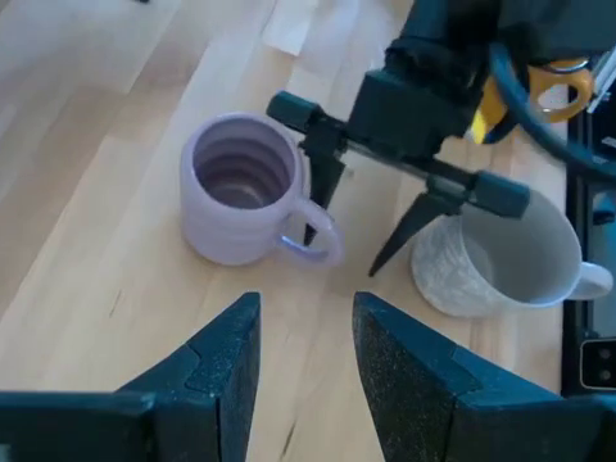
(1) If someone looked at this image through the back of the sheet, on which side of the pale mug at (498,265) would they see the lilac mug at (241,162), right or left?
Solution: right
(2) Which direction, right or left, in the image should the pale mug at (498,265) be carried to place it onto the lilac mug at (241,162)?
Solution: left
